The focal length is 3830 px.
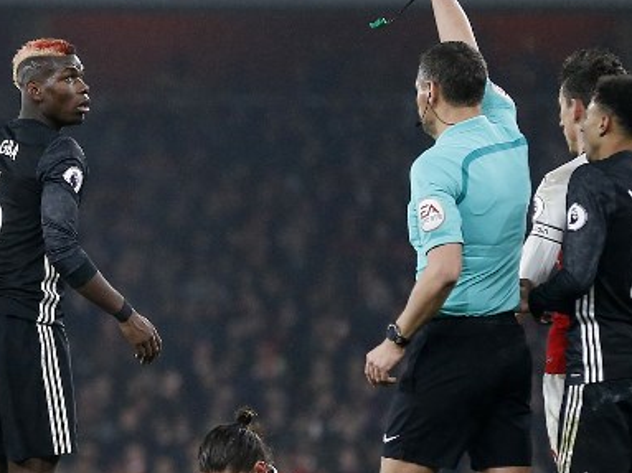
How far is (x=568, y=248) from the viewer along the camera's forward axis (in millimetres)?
13191

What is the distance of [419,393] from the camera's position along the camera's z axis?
13237mm

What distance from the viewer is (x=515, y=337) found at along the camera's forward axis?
13433 millimetres

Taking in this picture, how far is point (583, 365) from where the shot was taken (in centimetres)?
1320

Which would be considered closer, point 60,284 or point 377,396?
point 60,284

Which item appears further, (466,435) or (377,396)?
(377,396)

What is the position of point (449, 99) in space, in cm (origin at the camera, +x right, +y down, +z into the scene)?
(47, -48, 1357)

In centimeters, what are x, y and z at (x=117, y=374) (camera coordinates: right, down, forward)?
(-228, 160, 4410)

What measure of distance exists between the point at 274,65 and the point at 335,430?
1946 centimetres

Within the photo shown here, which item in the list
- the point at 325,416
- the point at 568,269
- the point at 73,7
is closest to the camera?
the point at 568,269

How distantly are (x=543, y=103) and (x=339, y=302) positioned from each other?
20.5ft

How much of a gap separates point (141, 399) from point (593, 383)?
2955 cm

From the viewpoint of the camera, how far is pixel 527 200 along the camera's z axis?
13644 millimetres

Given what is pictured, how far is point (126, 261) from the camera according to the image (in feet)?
158

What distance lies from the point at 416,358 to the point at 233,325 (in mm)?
32322

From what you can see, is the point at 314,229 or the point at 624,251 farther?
the point at 314,229

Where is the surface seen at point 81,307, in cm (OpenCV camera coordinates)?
(-280, 85, 4576)

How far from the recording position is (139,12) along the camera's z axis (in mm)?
49915

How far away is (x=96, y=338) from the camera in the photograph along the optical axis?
149 ft

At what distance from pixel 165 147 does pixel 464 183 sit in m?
39.7

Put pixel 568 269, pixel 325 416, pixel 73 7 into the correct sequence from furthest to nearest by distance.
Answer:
pixel 73 7
pixel 325 416
pixel 568 269

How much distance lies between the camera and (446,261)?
42.0ft

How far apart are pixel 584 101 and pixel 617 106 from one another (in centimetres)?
133
